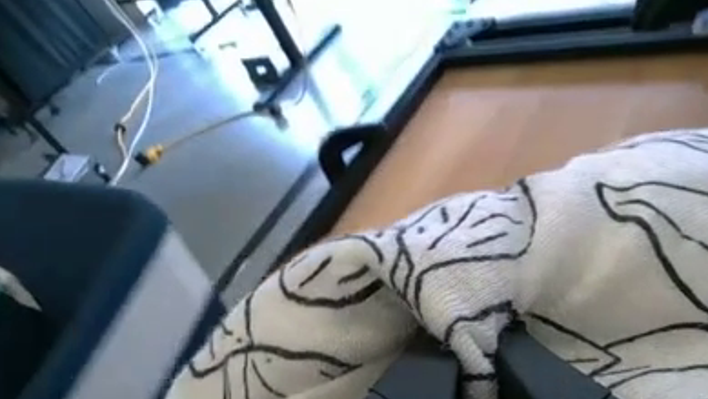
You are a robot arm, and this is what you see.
What distance separates the surface at column 415, row 203 from the camera, in centimetres?
57.5 cm
Along the viewing direction, how far away is the surface at column 130, row 283, in centimetres?
17.9 cm
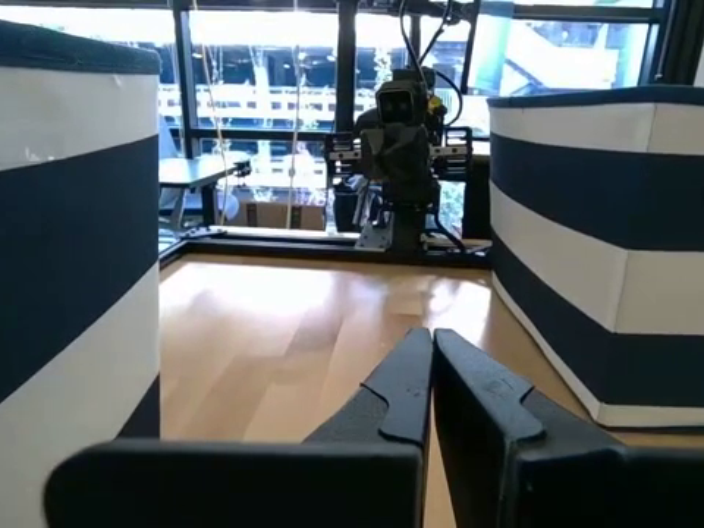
What distance separates the surface at column 28, row 109 from the camera, in centimetres?
13.6 cm
Along the viewing direction, how far away is the surface at column 550, row 409, in centimetres?
6.5 cm
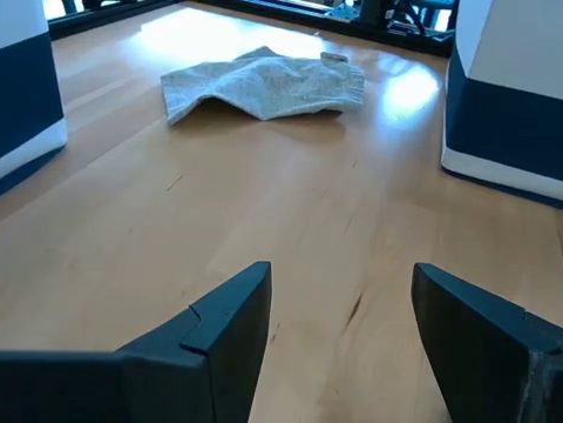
What distance separates the surface at column 466, row 384 from the camera, in centimetres?
7.3 cm
Along the viewing direction, how far away is the surface at column 405, row 309, in centimetres?
23.0 cm
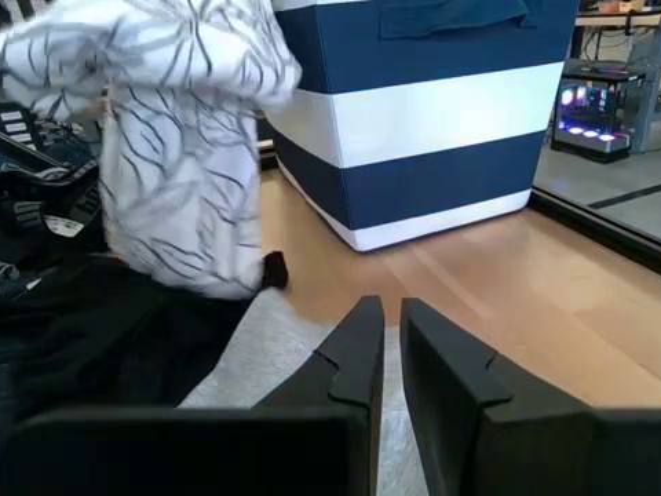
What distance separates the surface at column 656, row 465 from the camera, in centimetres?
3.4 cm
Along the viewing direction, how far away is the surface at column 497, row 341, in centimetres?
32.3 cm
